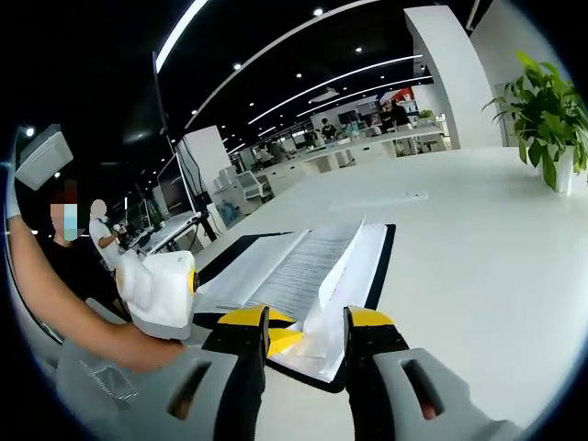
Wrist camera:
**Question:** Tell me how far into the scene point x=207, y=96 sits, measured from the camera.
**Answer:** 2986 mm.

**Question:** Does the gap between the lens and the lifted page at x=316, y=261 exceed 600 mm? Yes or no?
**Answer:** No.

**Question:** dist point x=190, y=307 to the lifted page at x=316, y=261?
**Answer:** 229 mm.

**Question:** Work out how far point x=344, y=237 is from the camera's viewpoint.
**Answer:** 376 mm.

